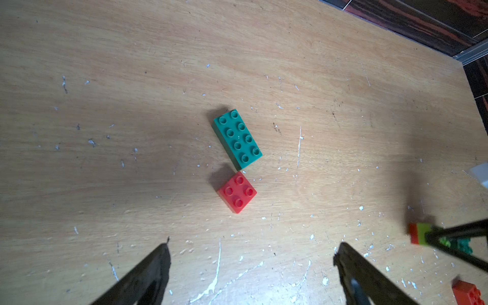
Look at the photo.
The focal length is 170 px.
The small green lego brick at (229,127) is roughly 1.4 in across.
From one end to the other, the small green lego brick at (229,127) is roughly 2.5 in.
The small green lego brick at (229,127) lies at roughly 8.1 in from the camera.
